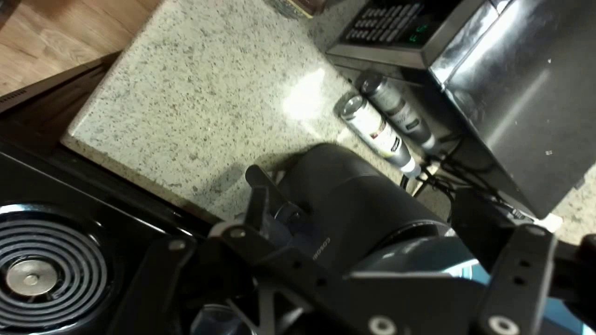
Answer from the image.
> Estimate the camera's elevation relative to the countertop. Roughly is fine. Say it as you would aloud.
fifty-seven centimetres
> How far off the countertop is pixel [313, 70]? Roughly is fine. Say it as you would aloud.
zero centimetres
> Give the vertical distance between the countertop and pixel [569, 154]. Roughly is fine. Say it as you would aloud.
twenty-nine centimetres
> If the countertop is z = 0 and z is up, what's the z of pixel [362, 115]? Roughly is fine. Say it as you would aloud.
five centimetres
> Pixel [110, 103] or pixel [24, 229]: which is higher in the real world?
pixel [24, 229]
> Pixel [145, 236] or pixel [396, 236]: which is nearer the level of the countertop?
pixel [145, 236]
